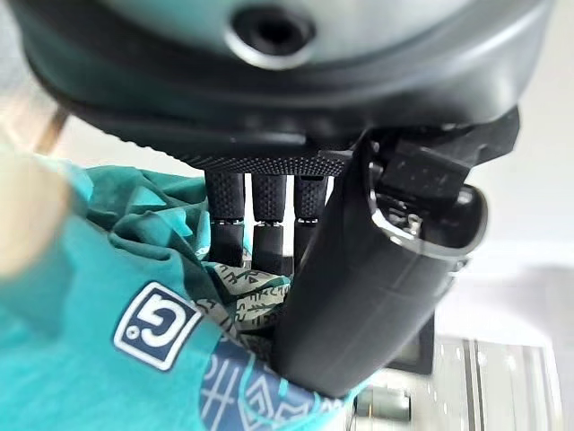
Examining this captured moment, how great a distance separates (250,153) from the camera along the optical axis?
0.08 metres

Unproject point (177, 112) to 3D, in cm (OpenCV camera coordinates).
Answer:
(-2.7, -2.5, 5.9)

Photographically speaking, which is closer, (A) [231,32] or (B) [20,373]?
(A) [231,32]

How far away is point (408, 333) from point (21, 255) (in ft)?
0.41

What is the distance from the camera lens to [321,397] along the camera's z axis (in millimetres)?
97

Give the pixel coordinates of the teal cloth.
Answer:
(99, 296)

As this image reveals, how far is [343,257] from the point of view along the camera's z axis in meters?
0.07

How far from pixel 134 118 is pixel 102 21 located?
19 mm

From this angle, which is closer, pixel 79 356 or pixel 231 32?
pixel 231 32

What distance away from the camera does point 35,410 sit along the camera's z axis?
0.07 metres

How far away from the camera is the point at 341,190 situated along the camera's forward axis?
0.08 meters

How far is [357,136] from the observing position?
0.07m

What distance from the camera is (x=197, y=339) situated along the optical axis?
0.297 ft

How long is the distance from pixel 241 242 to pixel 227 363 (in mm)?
68

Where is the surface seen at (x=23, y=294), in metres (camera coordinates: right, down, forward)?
(-0.083, 0.021, 0.081)

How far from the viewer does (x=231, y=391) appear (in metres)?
0.09

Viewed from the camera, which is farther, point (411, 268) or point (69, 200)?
point (69, 200)

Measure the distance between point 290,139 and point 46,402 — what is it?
0.330 feet
